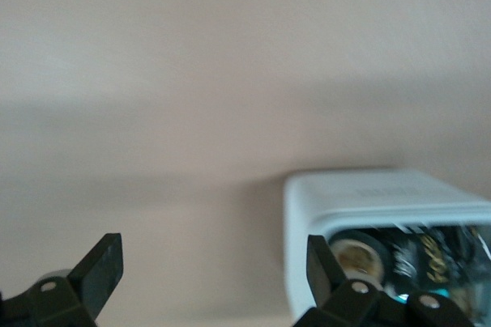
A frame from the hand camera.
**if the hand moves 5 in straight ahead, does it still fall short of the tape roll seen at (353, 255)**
nope

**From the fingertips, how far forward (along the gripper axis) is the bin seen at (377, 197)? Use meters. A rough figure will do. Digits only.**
0.08

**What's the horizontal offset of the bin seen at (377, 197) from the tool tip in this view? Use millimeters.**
right by 122

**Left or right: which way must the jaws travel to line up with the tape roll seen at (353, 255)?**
right

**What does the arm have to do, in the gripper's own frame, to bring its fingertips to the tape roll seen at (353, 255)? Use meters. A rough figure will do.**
right by 0.10, down by 0.03, forward by 0.06

